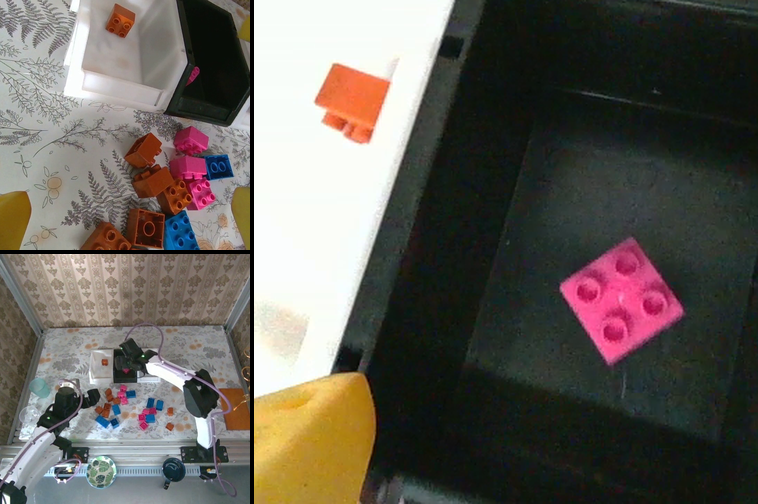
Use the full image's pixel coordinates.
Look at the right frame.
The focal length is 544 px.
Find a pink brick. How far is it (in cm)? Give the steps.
Location: (622, 297)
Edge pixels: (595, 261), (647, 339)
Size in the image = sqrt((647 - 595)**2 + (339 - 261)**2) = 94 px
True size ~ 3.4 cm
Distance = focal length * true size / size in the image = 544 * 3.4 / 94 = 19.7 cm
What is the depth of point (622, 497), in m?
0.185
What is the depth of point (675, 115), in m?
0.217
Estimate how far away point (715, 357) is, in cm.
19.6
